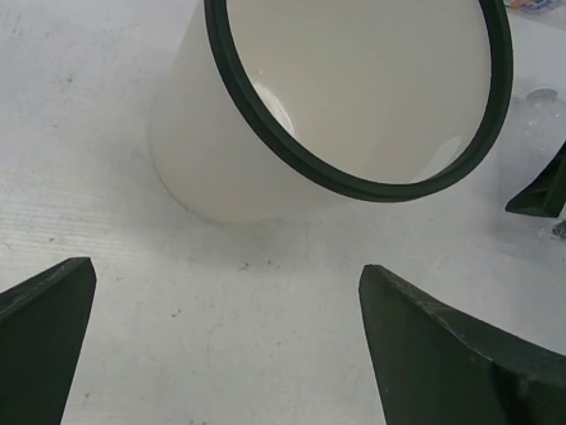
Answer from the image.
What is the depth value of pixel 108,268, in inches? 16.9
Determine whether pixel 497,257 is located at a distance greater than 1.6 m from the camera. no
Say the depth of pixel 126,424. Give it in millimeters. 416
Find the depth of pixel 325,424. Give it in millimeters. 498
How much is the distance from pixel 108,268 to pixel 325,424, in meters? 0.262
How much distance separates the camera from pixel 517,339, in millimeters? 91
